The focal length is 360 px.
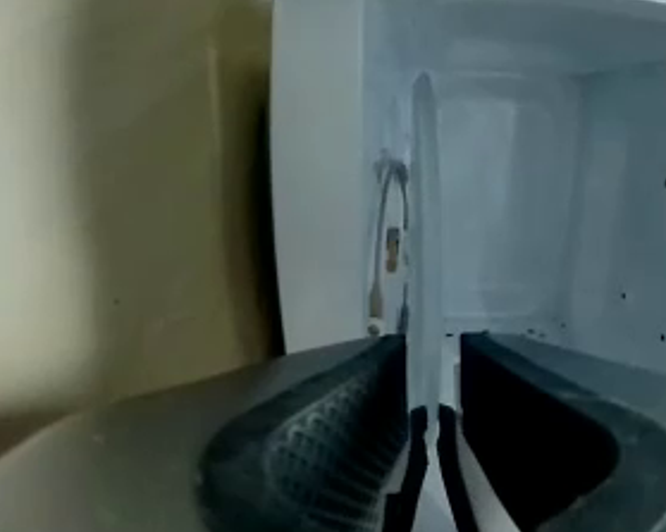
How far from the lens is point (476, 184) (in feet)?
1.160

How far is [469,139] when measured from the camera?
0.334 meters

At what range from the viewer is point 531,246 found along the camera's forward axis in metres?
0.364

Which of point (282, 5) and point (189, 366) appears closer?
point (282, 5)

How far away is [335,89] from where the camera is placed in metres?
0.103

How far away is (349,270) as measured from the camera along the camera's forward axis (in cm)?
13.2

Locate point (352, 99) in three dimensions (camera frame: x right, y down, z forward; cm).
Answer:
(0.4, -5.0, 10.3)

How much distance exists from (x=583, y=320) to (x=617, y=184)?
146 mm

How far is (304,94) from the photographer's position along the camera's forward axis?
0.343 ft

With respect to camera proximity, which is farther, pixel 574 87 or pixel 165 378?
pixel 574 87

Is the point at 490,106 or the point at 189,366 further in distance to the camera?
the point at 490,106

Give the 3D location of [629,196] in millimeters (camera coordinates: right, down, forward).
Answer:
(231, -43, 222)

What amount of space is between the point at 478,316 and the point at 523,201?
144 mm

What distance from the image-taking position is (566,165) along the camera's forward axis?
0.316 metres

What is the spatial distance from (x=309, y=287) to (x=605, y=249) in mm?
286

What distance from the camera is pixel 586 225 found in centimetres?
30.4

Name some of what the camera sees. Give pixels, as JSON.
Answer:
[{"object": "glass turntable plate", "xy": [418, 199]}]

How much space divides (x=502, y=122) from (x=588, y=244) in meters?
0.154
